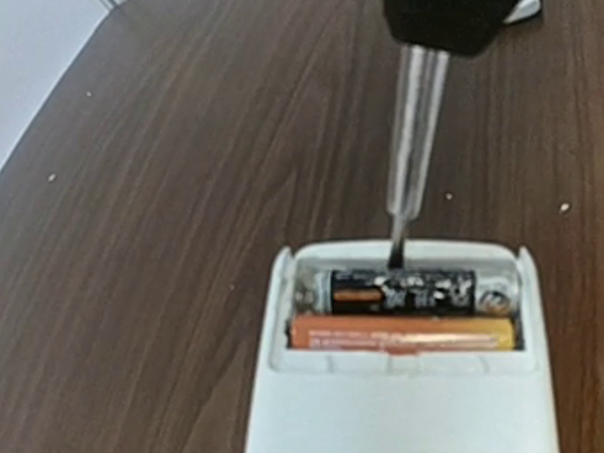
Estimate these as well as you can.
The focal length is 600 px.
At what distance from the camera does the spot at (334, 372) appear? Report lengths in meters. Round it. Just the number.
0.10
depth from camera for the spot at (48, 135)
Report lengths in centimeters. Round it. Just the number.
54
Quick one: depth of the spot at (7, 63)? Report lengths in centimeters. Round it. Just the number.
64
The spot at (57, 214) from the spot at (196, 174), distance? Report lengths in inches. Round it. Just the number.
6
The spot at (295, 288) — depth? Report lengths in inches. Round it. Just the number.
5
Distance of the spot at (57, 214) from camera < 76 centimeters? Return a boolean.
True
